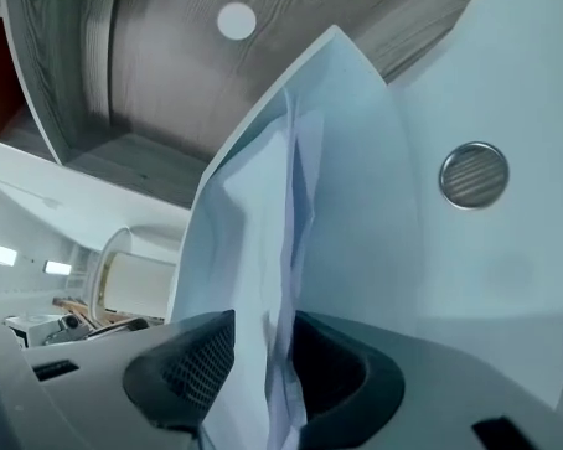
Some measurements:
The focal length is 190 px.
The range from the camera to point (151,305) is 29.6 inches.
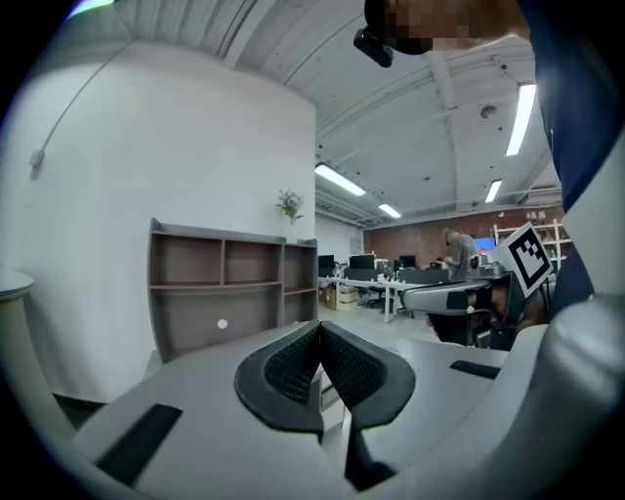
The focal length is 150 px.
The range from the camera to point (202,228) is 25.0 inches.
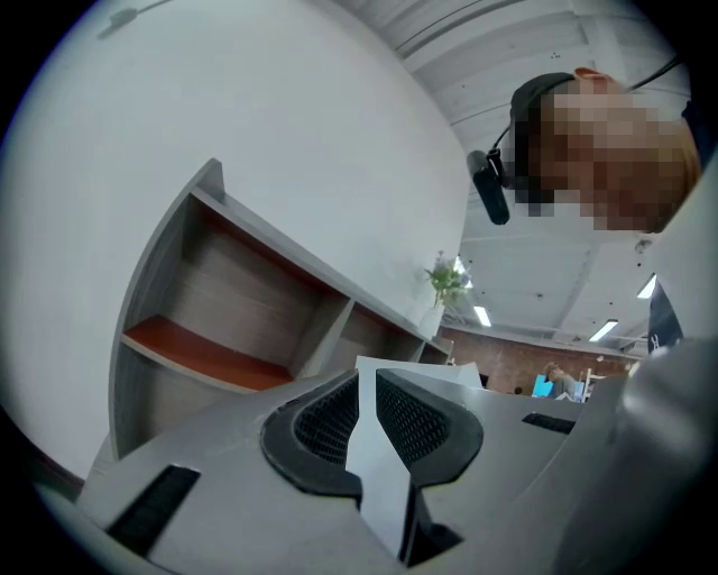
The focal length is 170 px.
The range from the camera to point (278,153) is 12.5 inches.
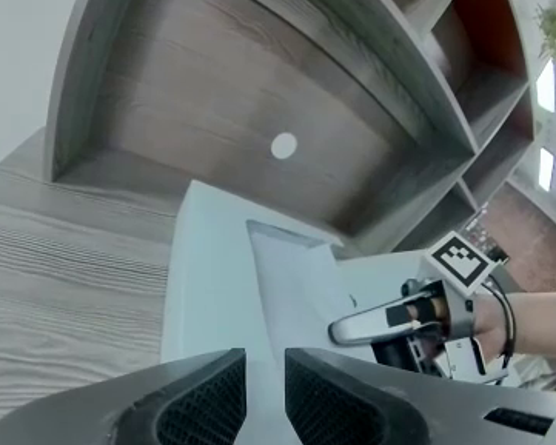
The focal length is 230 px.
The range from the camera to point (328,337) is 8.7 inches.
